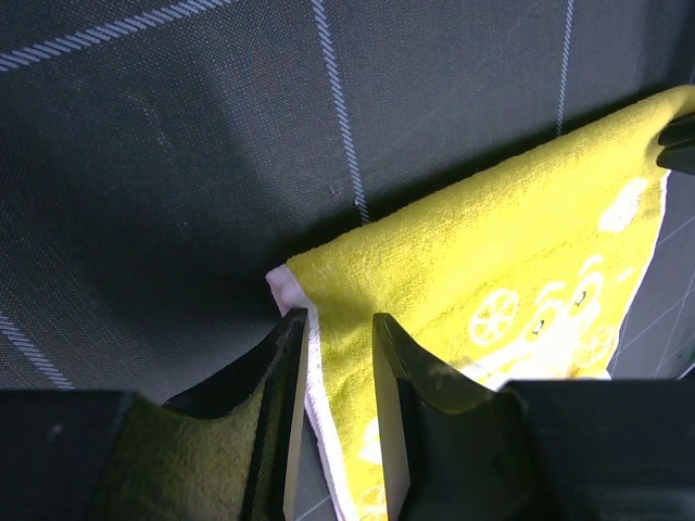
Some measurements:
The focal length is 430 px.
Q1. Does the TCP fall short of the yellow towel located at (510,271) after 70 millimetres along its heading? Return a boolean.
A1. False

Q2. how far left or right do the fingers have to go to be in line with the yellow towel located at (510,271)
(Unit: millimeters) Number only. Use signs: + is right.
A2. 80

